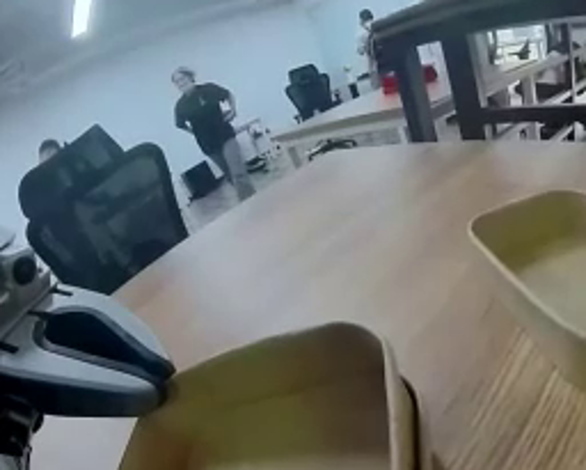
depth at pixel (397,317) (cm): 26.0
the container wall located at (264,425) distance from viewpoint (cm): 16.7
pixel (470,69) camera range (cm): 64.1
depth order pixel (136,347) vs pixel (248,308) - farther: pixel (248,308)
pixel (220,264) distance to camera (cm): 53.7
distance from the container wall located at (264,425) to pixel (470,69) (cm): 74.4
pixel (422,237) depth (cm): 35.4
